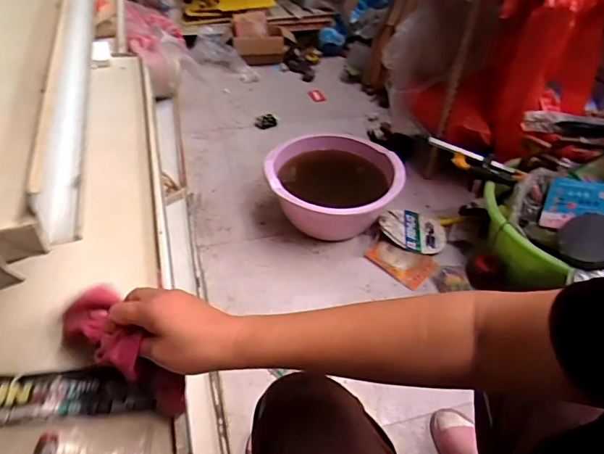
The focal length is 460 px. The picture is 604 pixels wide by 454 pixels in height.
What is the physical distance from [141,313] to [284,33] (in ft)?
6.50

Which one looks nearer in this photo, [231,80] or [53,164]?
[53,164]

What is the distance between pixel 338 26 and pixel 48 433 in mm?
2154

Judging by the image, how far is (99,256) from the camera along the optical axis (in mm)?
599

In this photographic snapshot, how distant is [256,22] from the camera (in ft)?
6.83

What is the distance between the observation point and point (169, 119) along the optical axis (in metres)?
1.54

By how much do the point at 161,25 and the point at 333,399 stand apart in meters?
1.49

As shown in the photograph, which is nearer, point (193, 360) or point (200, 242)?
point (193, 360)

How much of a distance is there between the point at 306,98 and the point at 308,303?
1044mm

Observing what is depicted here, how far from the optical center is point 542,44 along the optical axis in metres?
1.22

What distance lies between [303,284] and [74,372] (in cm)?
74.8

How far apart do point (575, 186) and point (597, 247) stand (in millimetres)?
168

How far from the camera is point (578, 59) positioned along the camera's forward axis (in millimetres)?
1330

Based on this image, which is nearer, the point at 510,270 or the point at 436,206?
the point at 510,270

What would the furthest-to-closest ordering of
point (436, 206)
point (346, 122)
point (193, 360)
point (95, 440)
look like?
point (346, 122) → point (436, 206) → point (95, 440) → point (193, 360)

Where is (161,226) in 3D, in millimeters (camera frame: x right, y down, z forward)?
(-208, -1, 683)

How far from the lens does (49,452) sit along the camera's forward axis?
0.42 meters

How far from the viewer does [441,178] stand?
5.009 feet

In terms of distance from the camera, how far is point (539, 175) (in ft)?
3.82

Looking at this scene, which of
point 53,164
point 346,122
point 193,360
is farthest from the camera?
point 346,122

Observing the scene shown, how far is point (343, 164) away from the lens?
1404mm

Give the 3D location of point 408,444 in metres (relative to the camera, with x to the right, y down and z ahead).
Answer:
(0.218, 0.445, 0.940)

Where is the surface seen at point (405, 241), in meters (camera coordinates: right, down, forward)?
(0.292, 0.042, 1.299)
